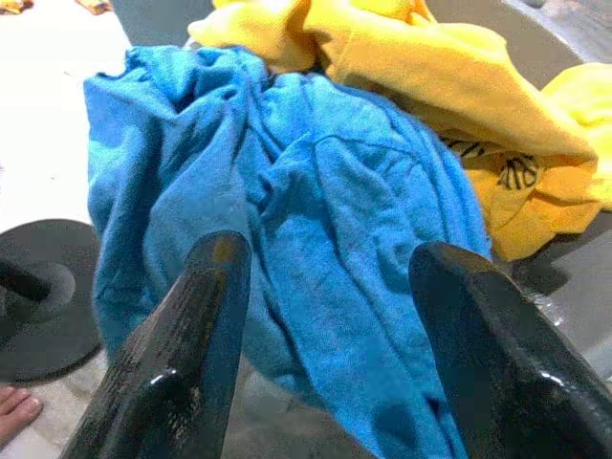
camera to the spot at pixel <608, 185> longer than camera to the spot at pixel <547, 348>? Write 1 for yes and 0 for no. 1
Estimate the true distance between the spot at pixel <608, 185> and the spot at pixel <321, 200>. Tell me briefly. Best guess: 8.8 inches.
camera to the spot at pixel <195, 112> distance pls
Tell me briefly. About 6.1 inches from the camera.
Okay, the spot at pixel <549, 258> versus the spot at pixel <557, 163>: which one's closer to the camera? Tell me briefly. The spot at pixel <557, 163>, by the look of it.
depth from camera for the spot at pixel <321, 200>
Tell me briefly. Looks like 6.6 inches.
What distance is the spot at pixel <146, 238> from the camera at? Tell me briefly. About 6.1 inches.
Please give distance of the spot at pixel <146, 238> from the spot at pixel <195, 112>. Tell me briefly. Straight line: 2.1 inches.
Determine the distance from the spot at pixel <547, 348> to the spot at pixel <557, 163>. Tell me briefly. Close to 9.5 inches.
